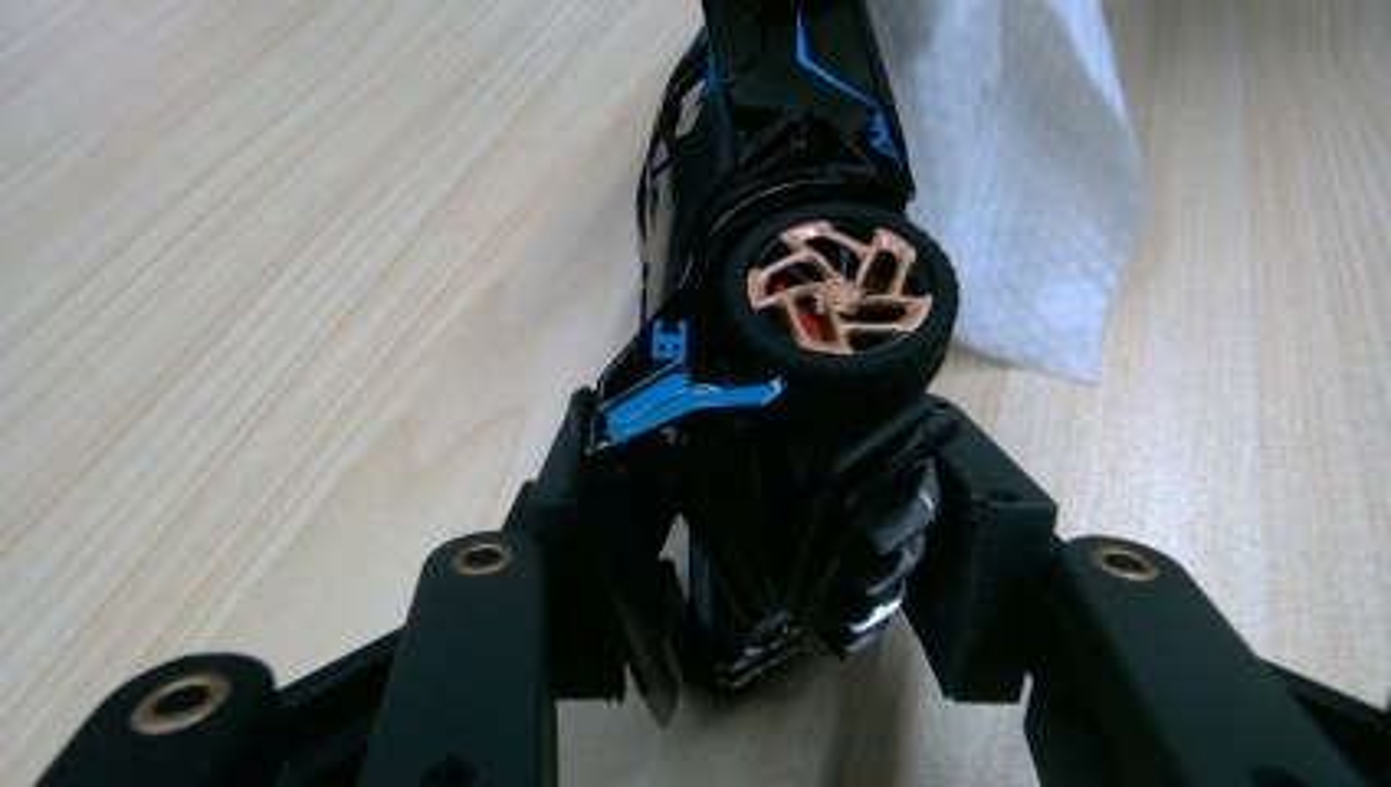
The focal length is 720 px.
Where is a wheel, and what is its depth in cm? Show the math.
Location: (838, 280)
Opposite edges: (720, 304), (956, 304)
Apparent size = 956 - 720 = 236 px
Real size ~ 2.4 cm
Depth = focal length * real size / apparent size = 720 * 2.4 / 236 = 7.3 cm
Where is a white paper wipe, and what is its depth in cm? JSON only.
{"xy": [1012, 195], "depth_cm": 15.2}
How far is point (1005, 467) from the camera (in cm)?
7.6
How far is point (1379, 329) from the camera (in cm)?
13.0
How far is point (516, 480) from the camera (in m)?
0.14
